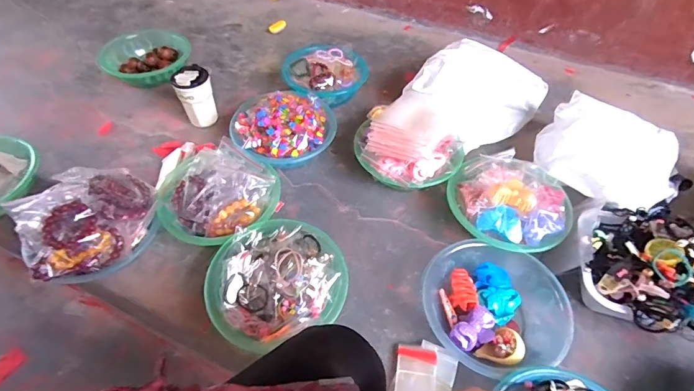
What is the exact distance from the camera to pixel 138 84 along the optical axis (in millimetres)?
1096

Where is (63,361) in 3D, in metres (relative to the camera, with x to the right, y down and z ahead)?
(-0.646, 0.378, 0.875)

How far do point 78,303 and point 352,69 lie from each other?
88.6 centimetres

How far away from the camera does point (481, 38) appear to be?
132.6cm

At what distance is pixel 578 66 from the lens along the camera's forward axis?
1231 millimetres

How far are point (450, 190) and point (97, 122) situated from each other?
926 millimetres

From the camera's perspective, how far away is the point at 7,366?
0.81m

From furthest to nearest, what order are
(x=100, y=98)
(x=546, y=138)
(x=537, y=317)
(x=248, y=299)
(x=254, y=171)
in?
(x=100, y=98)
(x=546, y=138)
(x=254, y=171)
(x=537, y=317)
(x=248, y=299)

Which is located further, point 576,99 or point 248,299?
point 576,99

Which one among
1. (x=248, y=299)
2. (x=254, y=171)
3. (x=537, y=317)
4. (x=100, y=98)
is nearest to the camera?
(x=248, y=299)

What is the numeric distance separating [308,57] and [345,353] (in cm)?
84.4

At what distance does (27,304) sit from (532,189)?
1152 mm

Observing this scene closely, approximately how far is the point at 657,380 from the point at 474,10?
109.7 centimetres

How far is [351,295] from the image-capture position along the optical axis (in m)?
0.72

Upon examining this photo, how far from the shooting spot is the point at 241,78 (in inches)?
41.58

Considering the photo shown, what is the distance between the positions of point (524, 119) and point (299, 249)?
713 millimetres

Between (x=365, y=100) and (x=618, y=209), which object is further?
(x=365, y=100)

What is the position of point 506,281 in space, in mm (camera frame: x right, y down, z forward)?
(289, 157, 710)

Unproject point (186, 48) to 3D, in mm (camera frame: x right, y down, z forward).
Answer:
(-472, -430, 1141)

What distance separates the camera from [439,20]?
1340mm

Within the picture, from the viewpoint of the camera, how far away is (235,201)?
30.62 inches

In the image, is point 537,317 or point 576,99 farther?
point 576,99

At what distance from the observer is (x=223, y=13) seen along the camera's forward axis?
4.159ft
